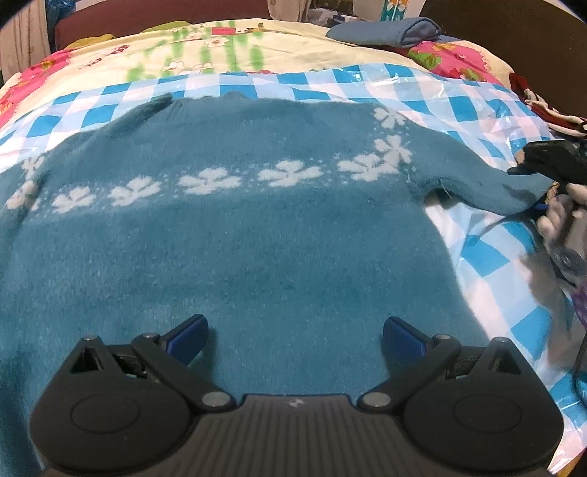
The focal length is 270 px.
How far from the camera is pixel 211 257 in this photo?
0.177 metres

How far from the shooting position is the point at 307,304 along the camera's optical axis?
0.552ft

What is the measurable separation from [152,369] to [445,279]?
0.201 metres

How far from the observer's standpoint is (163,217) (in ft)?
0.622

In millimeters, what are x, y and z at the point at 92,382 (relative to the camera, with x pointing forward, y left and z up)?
(54, 57, -35)

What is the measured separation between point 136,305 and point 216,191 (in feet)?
0.366

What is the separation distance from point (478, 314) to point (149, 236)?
26.0cm

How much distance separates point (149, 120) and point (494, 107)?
63.3cm

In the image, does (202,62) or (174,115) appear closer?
(174,115)

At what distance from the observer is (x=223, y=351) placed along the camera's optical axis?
144mm

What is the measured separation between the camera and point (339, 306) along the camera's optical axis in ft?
0.557

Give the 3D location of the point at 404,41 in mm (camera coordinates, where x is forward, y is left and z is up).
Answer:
(541, -302, 595)

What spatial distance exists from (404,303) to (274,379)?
0.100m

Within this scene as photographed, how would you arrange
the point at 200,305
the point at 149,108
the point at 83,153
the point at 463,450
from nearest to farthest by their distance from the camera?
the point at 463,450
the point at 200,305
the point at 83,153
the point at 149,108

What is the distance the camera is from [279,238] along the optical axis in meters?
0.192

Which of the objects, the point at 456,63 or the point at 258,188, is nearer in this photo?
the point at 258,188

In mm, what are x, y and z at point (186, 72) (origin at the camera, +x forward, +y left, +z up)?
(399, 205, 345)

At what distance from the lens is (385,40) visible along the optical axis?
1.874ft

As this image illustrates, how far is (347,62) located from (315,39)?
87 mm

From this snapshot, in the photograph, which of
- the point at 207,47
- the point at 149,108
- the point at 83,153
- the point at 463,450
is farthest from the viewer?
the point at 207,47

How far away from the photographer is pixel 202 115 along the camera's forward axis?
284 millimetres

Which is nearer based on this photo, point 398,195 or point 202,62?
point 398,195

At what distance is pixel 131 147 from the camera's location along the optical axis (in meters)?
0.242
